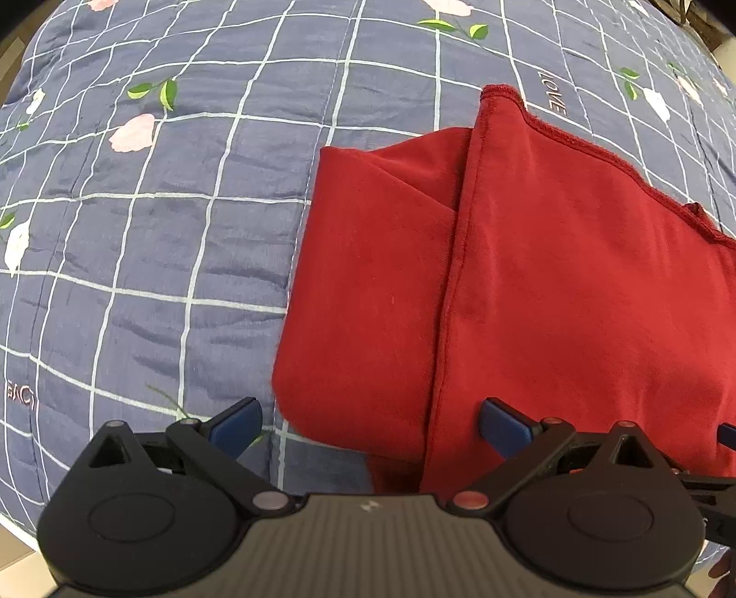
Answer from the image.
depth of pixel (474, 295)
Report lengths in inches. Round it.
Estimated at 6 inches.

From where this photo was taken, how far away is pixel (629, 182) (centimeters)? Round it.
I'd estimate 18 centimeters.

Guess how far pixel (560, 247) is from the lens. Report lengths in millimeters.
It's roughly 170 millimeters from the lens.

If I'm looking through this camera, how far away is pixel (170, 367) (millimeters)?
The depth is 174 millimeters.

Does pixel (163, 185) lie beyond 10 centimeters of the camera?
yes

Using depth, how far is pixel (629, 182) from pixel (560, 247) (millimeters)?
About 101 millimeters, straight-line.

